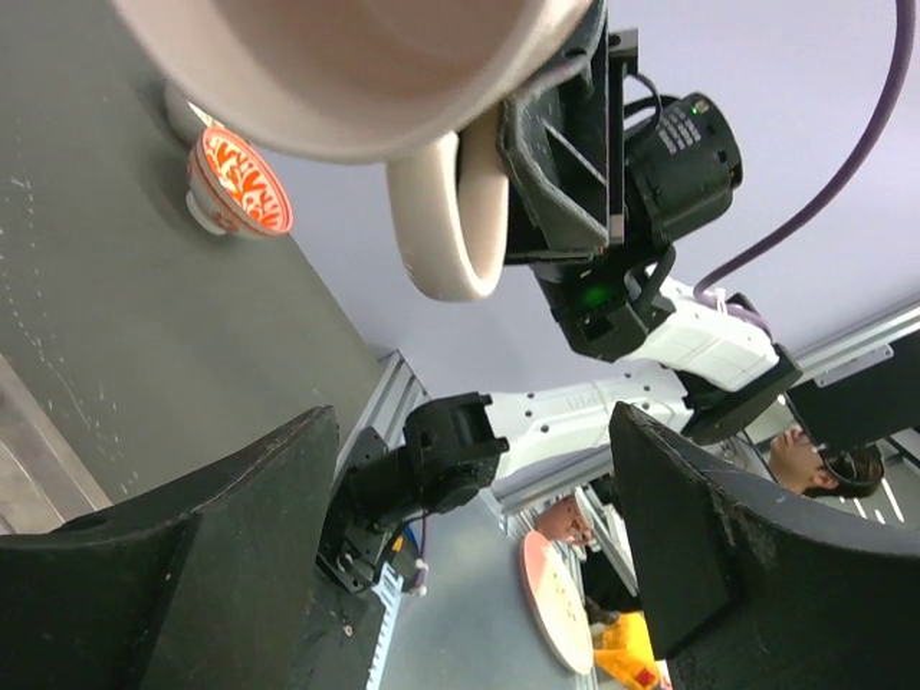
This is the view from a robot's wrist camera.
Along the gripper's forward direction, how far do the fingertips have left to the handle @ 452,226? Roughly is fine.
The handle @ 452,226: 1 centimetre.
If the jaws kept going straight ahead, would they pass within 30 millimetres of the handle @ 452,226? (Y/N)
N
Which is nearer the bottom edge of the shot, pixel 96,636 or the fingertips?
Pixel 96,636 is closer to the bottom edge than the fingertips.
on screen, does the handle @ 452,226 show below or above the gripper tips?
In the photo, the handle @ 452,226 is above the gripper tips.
